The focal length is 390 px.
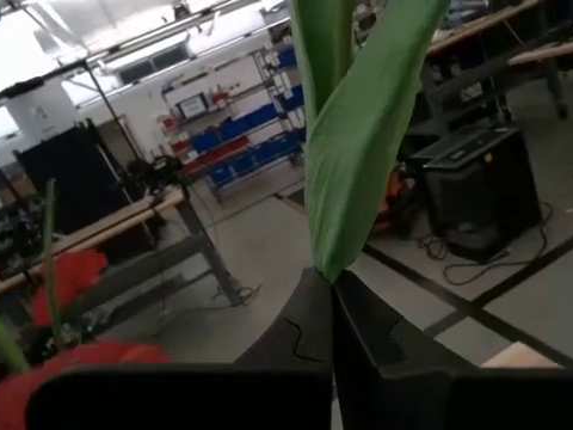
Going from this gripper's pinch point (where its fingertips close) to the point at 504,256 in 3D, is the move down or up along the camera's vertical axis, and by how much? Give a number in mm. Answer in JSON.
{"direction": "down", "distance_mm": 196}

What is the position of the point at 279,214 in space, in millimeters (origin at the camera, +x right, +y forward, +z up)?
(-68, 4164, 5)

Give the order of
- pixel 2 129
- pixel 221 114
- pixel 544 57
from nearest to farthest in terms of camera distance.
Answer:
pixel 544 57, pixel 2 129, pixel 221 114

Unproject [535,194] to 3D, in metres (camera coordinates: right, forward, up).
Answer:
(1.348, 2.067, 0.113)

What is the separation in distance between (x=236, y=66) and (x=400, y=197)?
148.72 inches

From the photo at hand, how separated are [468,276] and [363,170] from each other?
82.80 inches

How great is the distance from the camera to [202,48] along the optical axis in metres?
5.376

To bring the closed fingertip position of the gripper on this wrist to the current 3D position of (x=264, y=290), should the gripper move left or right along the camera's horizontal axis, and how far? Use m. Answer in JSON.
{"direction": "left", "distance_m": 0.166}

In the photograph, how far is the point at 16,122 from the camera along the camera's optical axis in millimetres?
4560

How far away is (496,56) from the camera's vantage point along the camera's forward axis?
3.311 m

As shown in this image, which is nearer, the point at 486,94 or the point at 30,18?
the point at 486,94

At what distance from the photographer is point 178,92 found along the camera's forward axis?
5334mm

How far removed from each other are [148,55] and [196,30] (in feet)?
2.429

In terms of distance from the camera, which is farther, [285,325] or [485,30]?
[485,30]

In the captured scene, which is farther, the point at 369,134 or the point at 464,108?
the point at 464,108

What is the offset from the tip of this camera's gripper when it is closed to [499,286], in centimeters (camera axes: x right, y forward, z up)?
(99.6, 169.9, -31.7)

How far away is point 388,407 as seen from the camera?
55 millimetres

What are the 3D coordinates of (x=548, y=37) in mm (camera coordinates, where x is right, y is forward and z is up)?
(1661, 2417, 1123)

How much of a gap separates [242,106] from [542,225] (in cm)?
432.0

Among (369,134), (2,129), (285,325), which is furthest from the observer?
(2,129)

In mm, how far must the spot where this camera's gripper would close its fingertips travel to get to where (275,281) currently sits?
2725

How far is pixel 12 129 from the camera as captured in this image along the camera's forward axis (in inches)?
179.81

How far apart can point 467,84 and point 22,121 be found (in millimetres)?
4820

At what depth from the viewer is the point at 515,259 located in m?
1.929

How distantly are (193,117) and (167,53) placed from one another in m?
0.914

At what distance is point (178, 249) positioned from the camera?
267.3 centimetres

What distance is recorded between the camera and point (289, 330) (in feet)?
0.225
